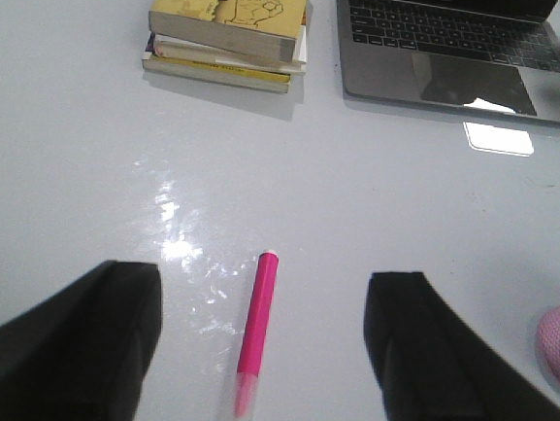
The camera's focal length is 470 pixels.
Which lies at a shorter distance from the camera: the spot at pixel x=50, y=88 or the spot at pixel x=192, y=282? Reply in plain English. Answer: It's the spot at pixel x=192, y=282.
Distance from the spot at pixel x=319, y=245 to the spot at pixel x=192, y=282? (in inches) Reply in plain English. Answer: Around 4.4 inches.
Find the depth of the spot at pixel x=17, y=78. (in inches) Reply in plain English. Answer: Estimated at 17.9 inches.
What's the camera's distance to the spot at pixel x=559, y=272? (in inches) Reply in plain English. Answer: That's 17.0 inches.
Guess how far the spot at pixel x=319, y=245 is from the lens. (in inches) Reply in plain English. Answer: Maybe 16.0 inches.
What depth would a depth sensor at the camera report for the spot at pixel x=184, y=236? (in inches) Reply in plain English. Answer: Looks like 15.3 inches.
